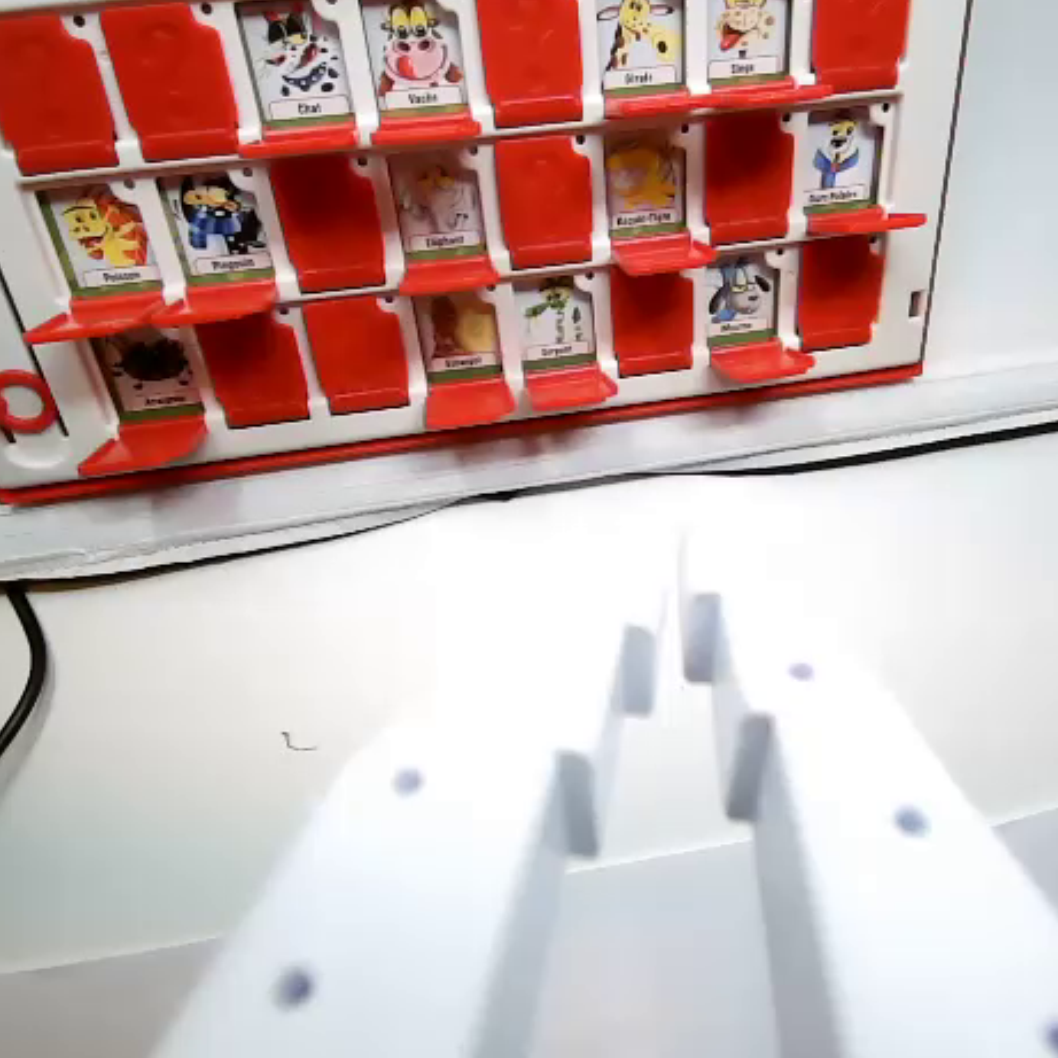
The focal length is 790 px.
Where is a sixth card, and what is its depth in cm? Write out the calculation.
Position in the image: (639, 33)
Edges: (600, 37), (683, 33)
Span in pixels = √((683 − 600)² + (37 − 33)²) = 83 px
Real span ≈ 2.4 cm
Depth = focal length × real span ÷ span in pixels = 790 × 2.4 ÷ 83 = 22.8 cm
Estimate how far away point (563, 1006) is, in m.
0.231
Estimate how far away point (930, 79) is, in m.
0.240
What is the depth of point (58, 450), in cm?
24.9
